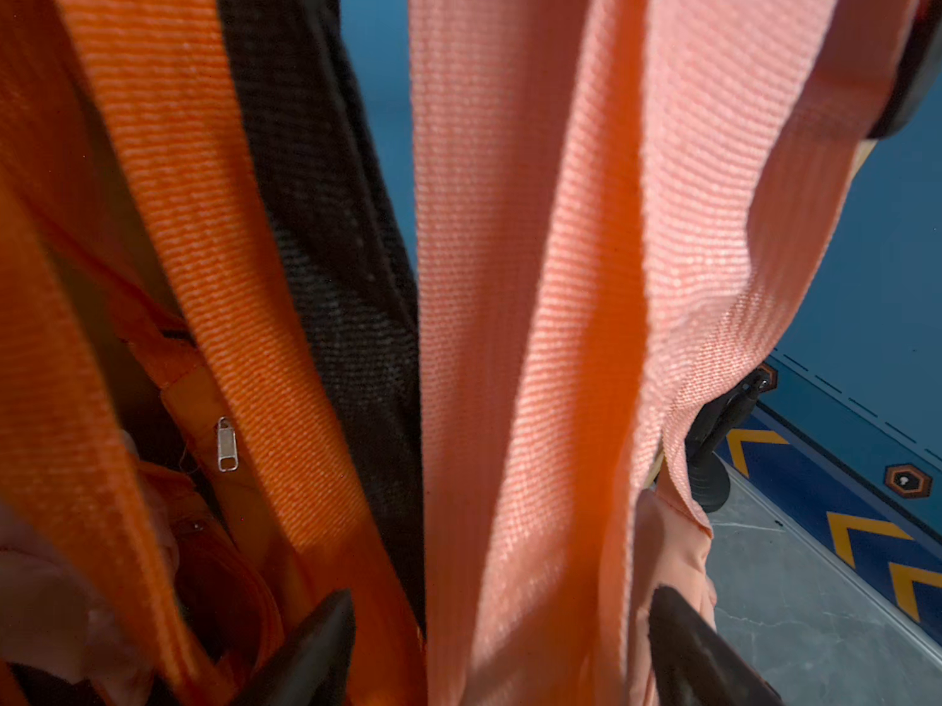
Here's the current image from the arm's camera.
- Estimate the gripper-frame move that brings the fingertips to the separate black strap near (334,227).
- Left by 2.7 cm, then up by 7.7 cm, then forward by 0.7 cm
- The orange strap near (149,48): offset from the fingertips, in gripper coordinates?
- Left by 4.7 cm, then up by 9.9 cm, then forward by 0.6 cm
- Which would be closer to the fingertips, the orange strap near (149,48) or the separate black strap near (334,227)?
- The separate black strap
